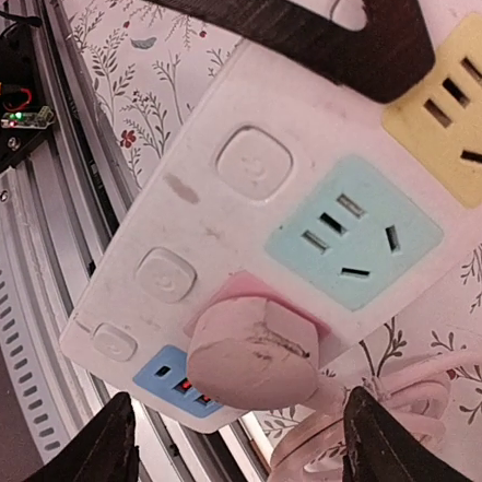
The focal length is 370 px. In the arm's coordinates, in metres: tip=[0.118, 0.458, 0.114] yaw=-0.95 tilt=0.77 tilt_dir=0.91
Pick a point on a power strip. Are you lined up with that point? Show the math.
Power strip: pixel (316, 198)
Spot straight below the gripper: (242, 407)
Offset right in the picture ≈ 0.026 m
Offset up in the picture ≈ 0.052 m
Picture right, in the arm's axes = (cos(yaw), sin(yaw)) = (cos(-0.95), sin(-0.95)) = (0.582, -0.813)
Picture up, in the arm's axes = (-sin(yaw), cos(yaw)) = (0.813, 0.582)
Move = offset right × picture right + offset up × picture up = 0.026 × (0.582, -0.813) + 0.052 × (0.813, 0.582) = (0.057, 0.009) m
New position = tip + move = (0.118, 0.458) + (0.057, 0.009) = (0.175, 0.467) m
Length of the move = √(0.057² + 0.009²) = 0.058 m
Lined up (within 0.02 m)? 0.058 ≥ 0.02, so no
